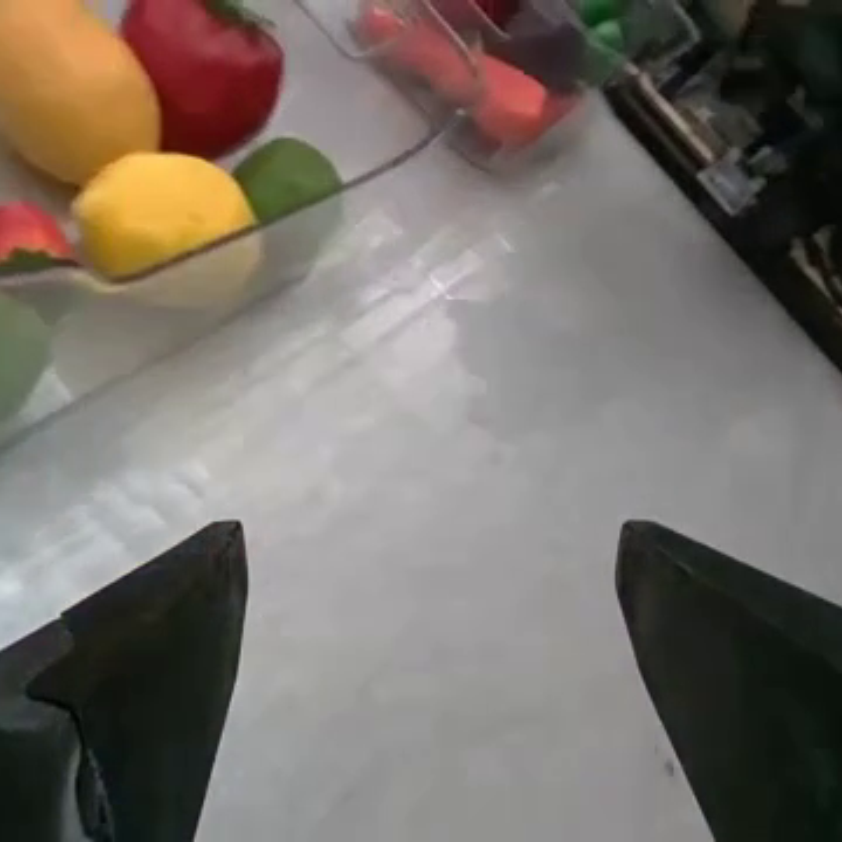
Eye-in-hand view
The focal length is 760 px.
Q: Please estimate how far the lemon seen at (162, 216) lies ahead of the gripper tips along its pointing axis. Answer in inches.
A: Roughly 6.3 in.
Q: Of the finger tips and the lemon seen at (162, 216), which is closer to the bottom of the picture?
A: The finger tips are closer to the bottom edge than the lemon seen at (162, 216).
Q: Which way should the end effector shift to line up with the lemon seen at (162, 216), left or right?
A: The lemon seen at (162, 216)? left.
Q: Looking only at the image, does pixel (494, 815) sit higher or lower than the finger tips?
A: Pixel (494, 815) is lower in the image.
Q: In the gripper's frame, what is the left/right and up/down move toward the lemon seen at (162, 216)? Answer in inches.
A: Shift 3.0 in to the left and 1.4 in up.
